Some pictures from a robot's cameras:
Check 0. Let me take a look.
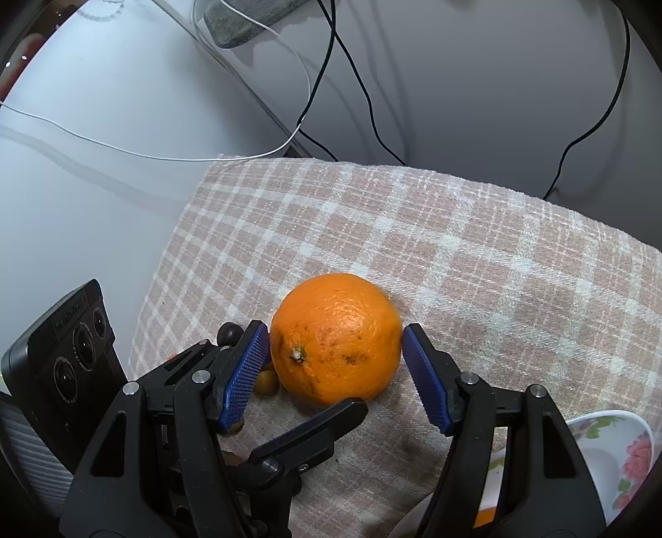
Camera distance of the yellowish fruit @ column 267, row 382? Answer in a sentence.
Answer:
It's 157mm away.
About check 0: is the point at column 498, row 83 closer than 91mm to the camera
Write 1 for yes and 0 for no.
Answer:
0
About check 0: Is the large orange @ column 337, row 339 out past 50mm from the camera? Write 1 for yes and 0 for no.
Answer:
1
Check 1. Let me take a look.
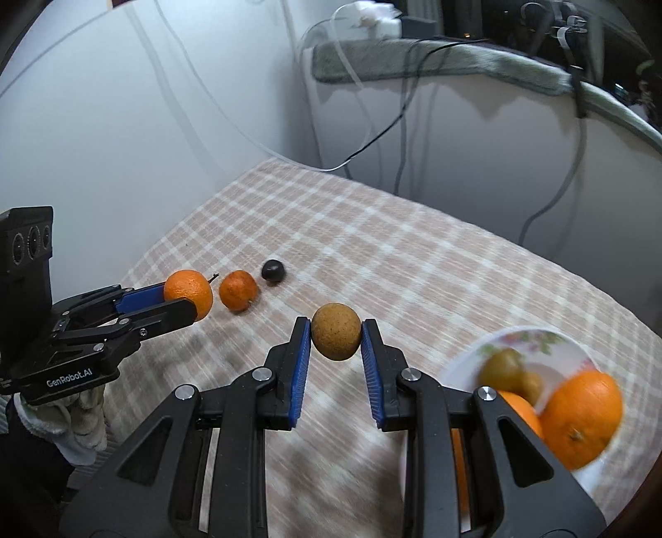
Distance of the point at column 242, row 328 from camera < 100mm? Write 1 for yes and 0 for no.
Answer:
0
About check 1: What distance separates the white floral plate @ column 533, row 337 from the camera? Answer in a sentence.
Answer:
The depth is 140mm.
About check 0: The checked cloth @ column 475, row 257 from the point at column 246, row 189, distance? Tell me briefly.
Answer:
Roughly 239mm in a straight line.
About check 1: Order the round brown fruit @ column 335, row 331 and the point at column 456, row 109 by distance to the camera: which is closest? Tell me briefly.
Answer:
the round brown fruit @ column 335, row 331
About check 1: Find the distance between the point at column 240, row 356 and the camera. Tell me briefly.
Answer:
Looks like 204mm.
